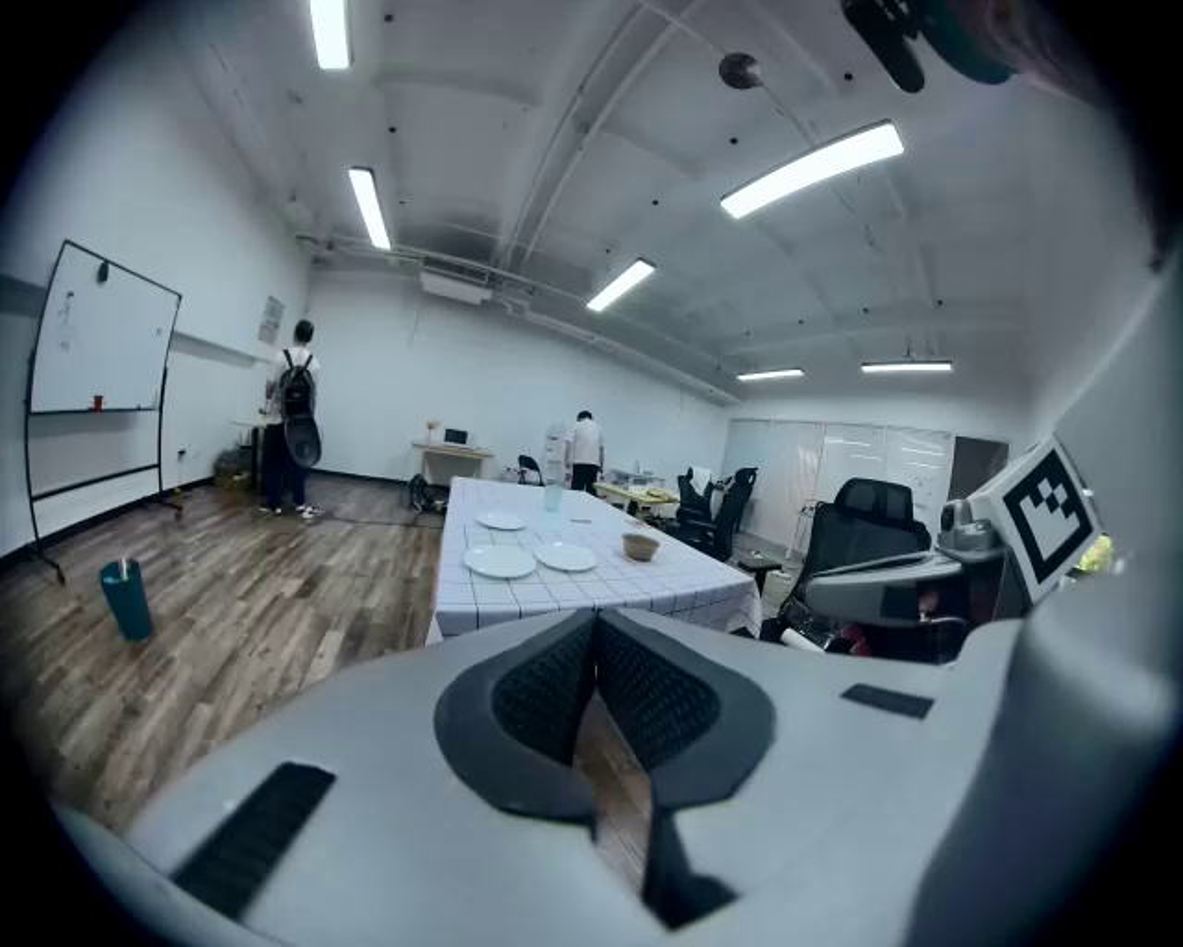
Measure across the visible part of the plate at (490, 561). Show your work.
Real size ≈ 14.7 cm
Edges: (464, 562), (535, 562)
Size in pixels = 535 − 464 = 71 px
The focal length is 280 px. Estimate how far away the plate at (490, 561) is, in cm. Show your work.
Depth = focal length × real size / size in pixels = 280 × 14.7 / 71 = 58.0 cm
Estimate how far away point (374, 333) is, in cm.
317.1
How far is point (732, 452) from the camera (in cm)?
581.7
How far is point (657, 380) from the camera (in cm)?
524.2
